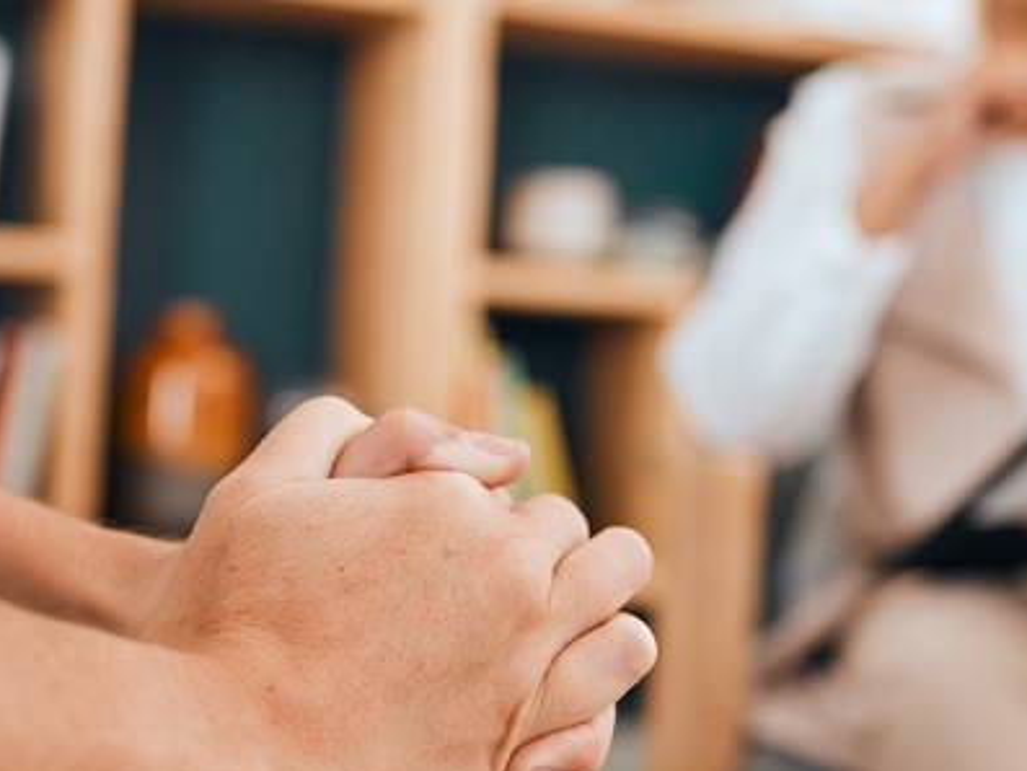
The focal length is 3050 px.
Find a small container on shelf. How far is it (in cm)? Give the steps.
Position in the image: (182, 417)
Endpoints: (153, 531), (208, 306)
Apparent span = √((208 - 153)² + (531 - 306)²) = 232 px
Actual span ≈ 16.6 cm
Distance = focal length · actual span / apparent span = 3050 · 16.6 / 232 = 218.2 cm
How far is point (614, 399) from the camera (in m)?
2.362
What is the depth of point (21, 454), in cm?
208.8
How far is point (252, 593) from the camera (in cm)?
99.0
